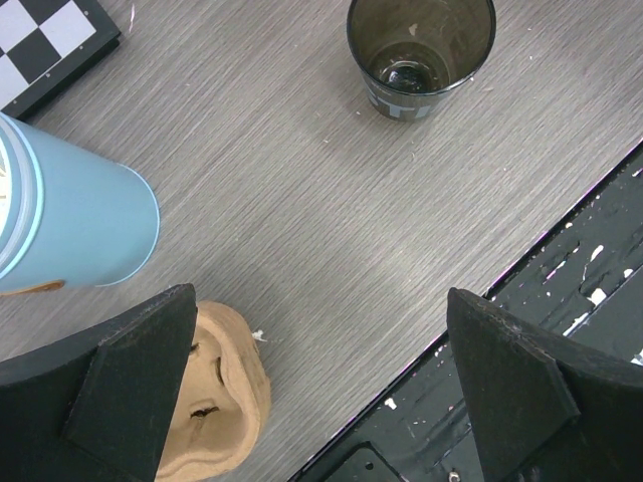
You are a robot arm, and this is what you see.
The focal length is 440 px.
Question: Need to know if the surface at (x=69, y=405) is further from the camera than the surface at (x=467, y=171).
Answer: no

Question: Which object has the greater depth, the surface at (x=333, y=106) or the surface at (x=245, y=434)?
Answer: surface at (x=333, y=106)

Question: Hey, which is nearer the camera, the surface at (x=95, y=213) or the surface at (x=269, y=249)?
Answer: surface at (x=95, y=213)

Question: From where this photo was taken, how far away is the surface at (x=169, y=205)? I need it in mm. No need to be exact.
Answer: 363

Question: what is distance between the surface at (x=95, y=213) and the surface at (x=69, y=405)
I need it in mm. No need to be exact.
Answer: 227

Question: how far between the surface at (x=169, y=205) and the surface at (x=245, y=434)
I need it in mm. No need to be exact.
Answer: 195

